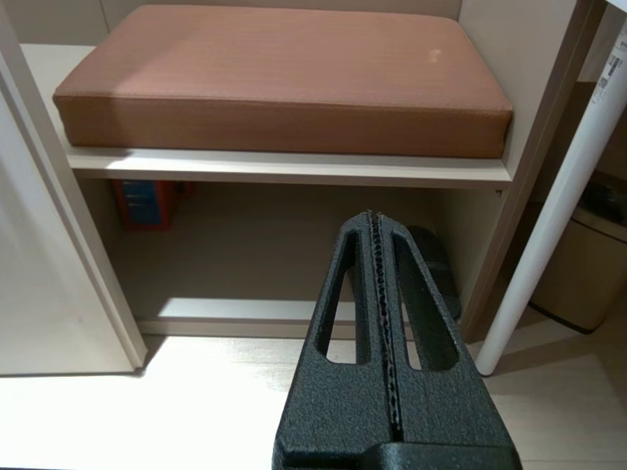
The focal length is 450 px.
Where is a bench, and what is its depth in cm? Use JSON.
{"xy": [285, 84], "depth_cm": 69.8}
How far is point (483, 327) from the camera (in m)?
0.979
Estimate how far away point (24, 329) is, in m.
0.795
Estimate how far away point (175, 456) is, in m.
0.807
